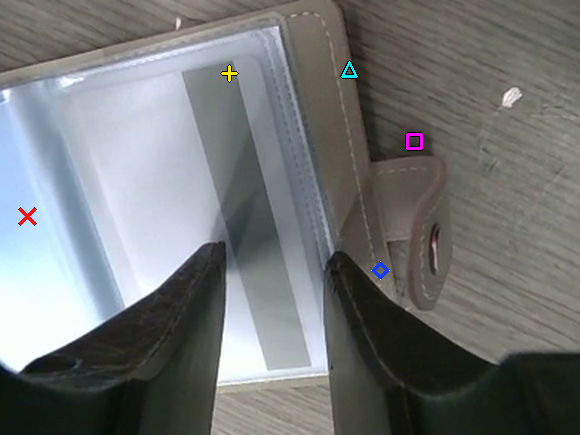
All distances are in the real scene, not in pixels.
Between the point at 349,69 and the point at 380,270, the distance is 2.0in.
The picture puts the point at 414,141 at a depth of 5.5in.
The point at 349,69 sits 5.2in from the camera.
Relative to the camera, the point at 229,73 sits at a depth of 5.4in.
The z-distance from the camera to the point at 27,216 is 6.4in.
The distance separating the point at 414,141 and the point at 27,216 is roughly 4.2in.
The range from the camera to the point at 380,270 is 5.9in.
